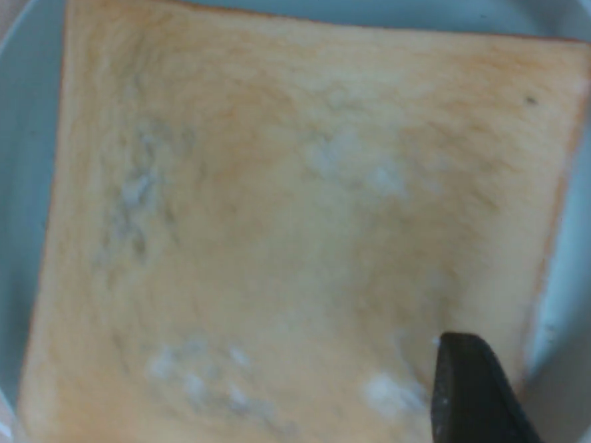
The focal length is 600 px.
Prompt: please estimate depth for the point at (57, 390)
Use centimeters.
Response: 14.5 centimeters from the camera.

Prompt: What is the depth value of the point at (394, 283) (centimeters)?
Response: That's 13.3 centimeters.

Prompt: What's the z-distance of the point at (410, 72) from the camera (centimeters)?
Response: I'd estimate 12.9 centimeters.

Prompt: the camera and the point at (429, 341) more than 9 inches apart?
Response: No

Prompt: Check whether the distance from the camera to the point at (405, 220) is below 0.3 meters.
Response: Yes

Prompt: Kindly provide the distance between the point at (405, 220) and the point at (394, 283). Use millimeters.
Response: ~14 millimeters

